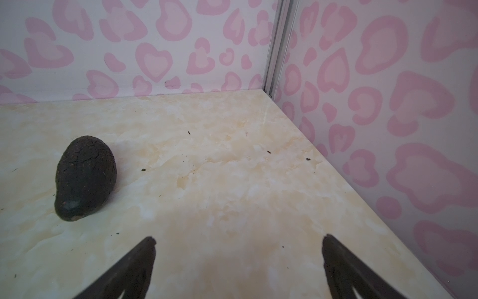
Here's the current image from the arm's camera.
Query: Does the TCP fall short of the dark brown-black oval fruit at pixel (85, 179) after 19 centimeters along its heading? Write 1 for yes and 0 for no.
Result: 0
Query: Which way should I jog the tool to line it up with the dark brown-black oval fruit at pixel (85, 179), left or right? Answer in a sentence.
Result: For the dark brown-black oval fruit at pixel (85, 179), it's left.
